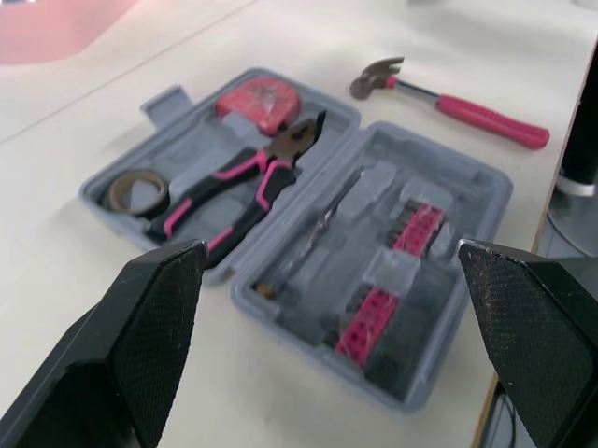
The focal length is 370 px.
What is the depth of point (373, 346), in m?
0.200
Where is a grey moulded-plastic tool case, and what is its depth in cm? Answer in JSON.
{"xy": [402, 179], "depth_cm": 28.1}
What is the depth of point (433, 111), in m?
0.351
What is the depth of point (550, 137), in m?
0.344
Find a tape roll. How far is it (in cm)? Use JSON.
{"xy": [121, 186], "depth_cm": 25.8}
